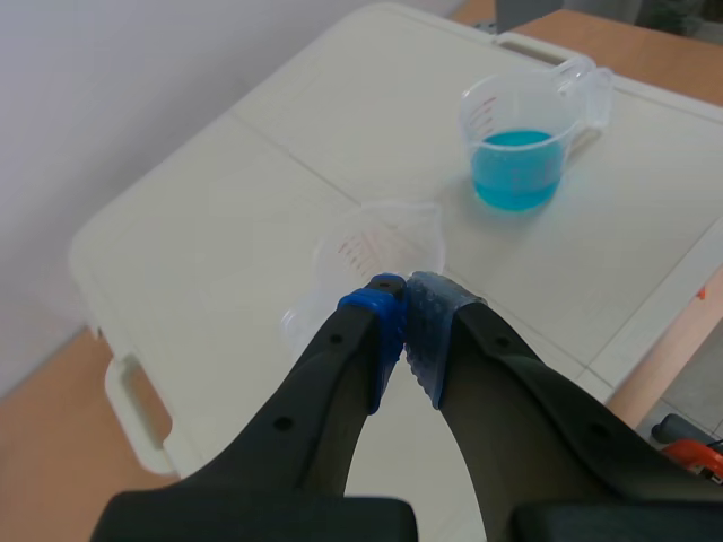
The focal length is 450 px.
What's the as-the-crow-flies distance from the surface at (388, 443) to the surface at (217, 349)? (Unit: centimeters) 18.2 centimeters
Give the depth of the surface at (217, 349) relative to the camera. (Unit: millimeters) 408 millimeters
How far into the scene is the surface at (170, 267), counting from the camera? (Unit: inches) 18.9 inches
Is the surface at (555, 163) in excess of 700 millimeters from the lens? no
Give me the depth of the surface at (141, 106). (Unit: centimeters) 65.8 centimeters
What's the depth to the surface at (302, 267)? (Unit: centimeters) 43.2 centimeters
